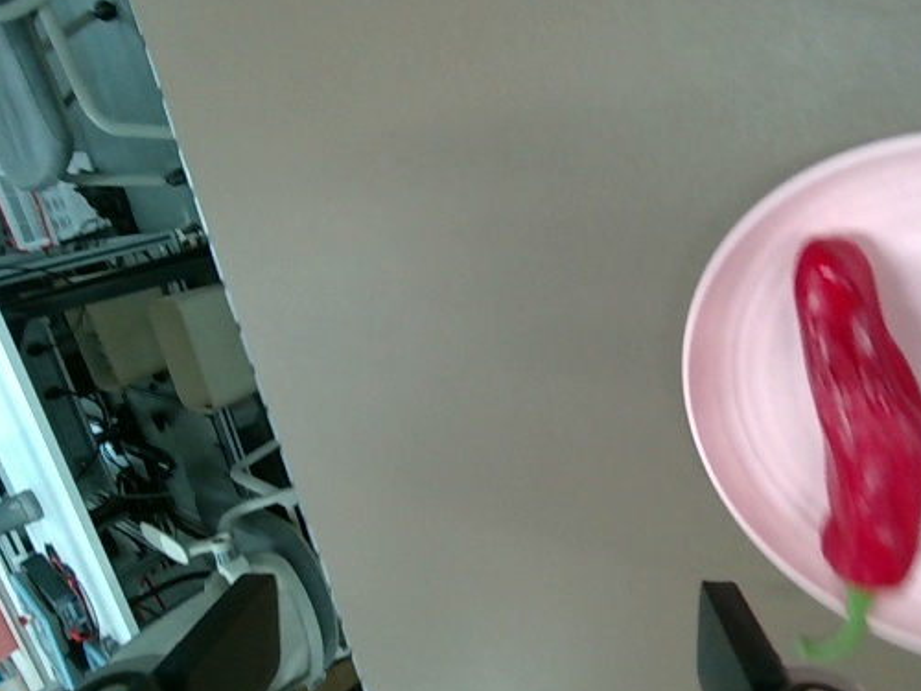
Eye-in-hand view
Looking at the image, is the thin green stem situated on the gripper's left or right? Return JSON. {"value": "right"}
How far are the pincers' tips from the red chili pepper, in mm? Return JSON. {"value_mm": 157}
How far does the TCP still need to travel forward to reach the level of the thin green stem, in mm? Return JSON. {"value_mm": 116}
